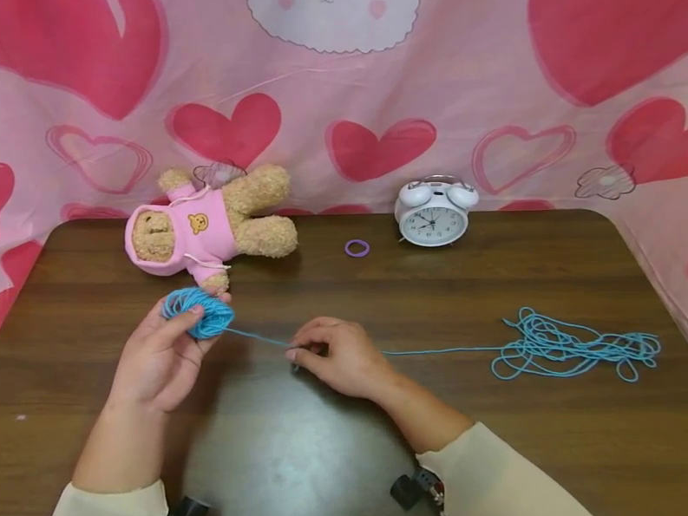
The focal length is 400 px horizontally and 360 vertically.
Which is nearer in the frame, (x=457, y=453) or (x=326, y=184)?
(x=457, y=453)

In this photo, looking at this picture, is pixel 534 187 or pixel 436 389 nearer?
pixel 436 389

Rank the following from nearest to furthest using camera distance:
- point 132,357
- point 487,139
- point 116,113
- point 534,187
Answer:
point 132,357
point 116,113
point 487,139
point 534,187

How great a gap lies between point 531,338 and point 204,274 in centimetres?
48.5

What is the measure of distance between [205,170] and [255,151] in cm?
9.4

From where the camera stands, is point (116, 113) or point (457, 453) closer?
point (457, 453)

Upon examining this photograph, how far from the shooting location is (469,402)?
0.541 metres

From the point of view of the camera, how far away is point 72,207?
674mm

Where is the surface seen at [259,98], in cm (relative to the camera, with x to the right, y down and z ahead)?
(-11.1, -23.3, 51.1)

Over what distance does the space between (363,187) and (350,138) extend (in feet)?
0.382

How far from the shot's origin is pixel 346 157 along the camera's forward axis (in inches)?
22.65

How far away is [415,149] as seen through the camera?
1.914 ft

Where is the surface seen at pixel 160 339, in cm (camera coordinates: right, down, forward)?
(-18.5, 9.2, 39.7)

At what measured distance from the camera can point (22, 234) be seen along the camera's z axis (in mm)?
592

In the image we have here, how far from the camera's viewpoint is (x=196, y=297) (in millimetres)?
444

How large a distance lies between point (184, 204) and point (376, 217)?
338mm

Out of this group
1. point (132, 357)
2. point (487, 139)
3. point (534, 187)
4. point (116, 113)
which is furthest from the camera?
point (534, 187)

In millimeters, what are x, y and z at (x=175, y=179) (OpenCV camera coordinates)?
(-266, -137, 608)

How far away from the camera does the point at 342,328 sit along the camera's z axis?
484 millimetres

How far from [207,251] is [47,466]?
1.166 feet

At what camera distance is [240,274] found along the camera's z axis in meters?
0.653

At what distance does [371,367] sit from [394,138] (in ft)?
1.103

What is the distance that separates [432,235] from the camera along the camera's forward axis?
2.202 feet
